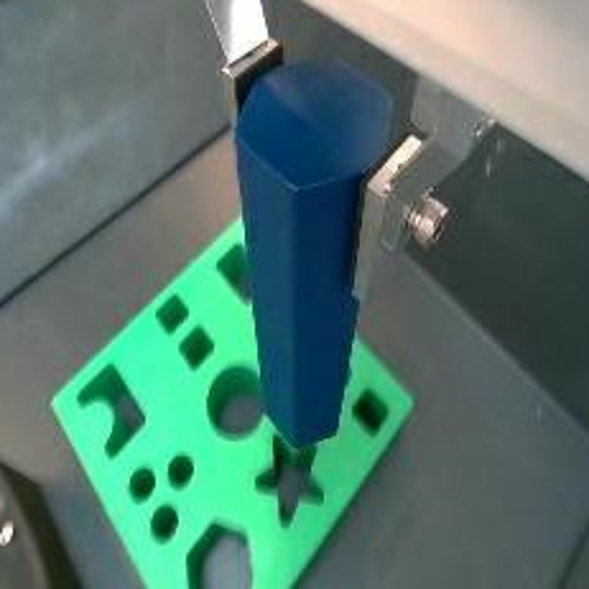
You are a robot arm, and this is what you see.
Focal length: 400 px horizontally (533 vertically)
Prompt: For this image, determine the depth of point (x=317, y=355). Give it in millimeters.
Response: 169

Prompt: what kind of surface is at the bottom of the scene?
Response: a flat, dark grey surface

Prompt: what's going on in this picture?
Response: a gripper is holding a long blue hexagonal block above a green board with differently shaped holes, on a grey surface.

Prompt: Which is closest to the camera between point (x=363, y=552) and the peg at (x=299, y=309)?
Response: peg at (x=299, y=309)

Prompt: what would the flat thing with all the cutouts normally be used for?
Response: it's for fitting pieces into holes of the matching shape.

